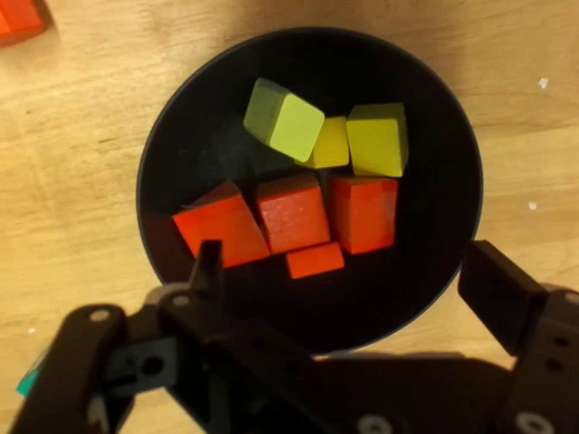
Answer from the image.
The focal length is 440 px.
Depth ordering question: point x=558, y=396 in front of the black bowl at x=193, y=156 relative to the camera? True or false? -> True
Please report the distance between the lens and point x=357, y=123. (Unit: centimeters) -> Around 24.2 cm
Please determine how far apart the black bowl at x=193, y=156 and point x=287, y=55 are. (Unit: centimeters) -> Around 8.0 cm
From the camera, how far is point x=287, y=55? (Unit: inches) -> Around 8.6 in
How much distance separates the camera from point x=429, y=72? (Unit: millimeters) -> Around 199 mm
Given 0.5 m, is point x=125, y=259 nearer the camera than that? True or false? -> True
